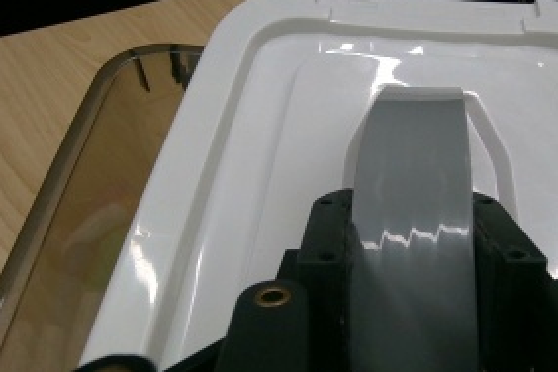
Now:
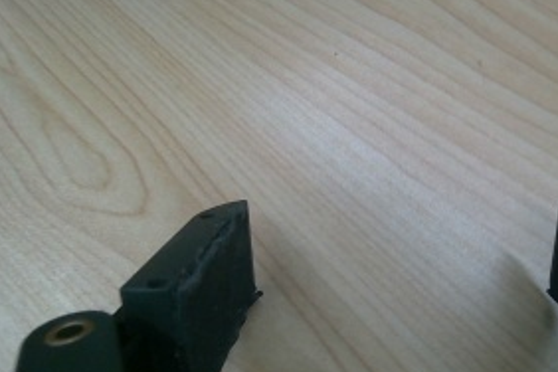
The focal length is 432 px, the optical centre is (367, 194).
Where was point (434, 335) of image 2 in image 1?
out of view
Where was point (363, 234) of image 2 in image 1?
out of view
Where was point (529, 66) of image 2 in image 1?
out of view
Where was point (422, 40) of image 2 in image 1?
out of view
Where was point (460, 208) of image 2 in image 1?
out of view
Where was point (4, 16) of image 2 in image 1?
out of view
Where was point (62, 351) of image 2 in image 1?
on the gripper
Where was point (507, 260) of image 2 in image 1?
out of view
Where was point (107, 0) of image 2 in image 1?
out of view
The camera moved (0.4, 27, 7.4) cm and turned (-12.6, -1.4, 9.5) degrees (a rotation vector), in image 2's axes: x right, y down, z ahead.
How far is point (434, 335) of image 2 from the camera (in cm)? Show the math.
Match in image 1: out of view, so can't triangulate
Depth ~ 10.6 cm
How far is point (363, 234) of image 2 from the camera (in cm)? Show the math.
Match in image 1: out of view, so can't triangulate
Depth ~ 11.6 cm
